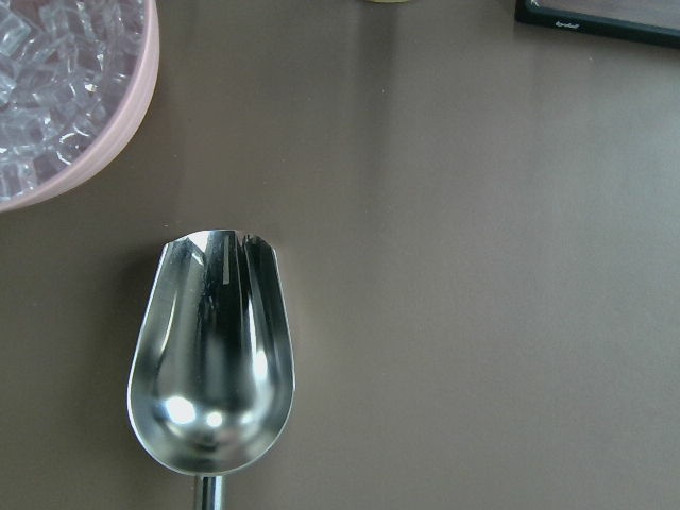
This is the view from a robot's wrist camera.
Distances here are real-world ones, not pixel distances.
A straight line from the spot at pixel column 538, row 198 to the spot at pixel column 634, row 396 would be 15.4cm long.
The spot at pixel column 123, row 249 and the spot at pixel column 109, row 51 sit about 12.2cm from each other.
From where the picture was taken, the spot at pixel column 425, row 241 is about 33.3cm away.
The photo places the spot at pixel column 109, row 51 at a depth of 27.0cm.
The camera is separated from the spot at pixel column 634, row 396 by 34.0cm.
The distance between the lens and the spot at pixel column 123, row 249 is 32.3cm.
